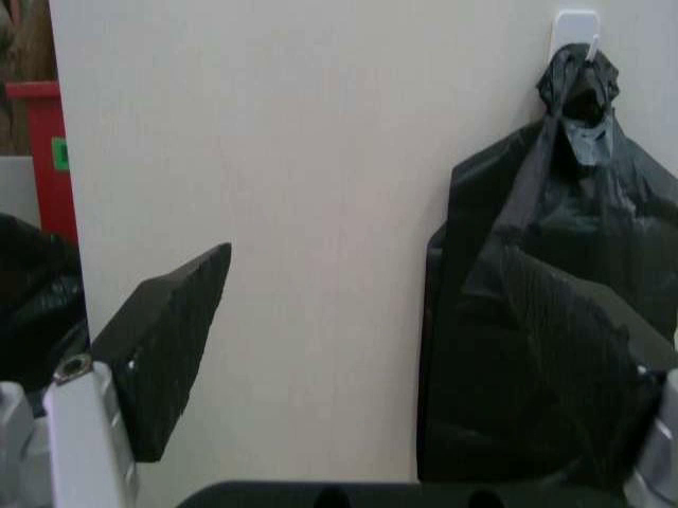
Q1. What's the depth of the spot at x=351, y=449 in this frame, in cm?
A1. 49.5 cm

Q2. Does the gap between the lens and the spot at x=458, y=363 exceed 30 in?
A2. no

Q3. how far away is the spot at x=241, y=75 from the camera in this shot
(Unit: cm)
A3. 40.4 cm

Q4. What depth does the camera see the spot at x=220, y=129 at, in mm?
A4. 415 mm

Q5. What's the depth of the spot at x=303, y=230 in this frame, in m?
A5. 0.438 m

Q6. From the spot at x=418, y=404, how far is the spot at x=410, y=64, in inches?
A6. 12.6 in

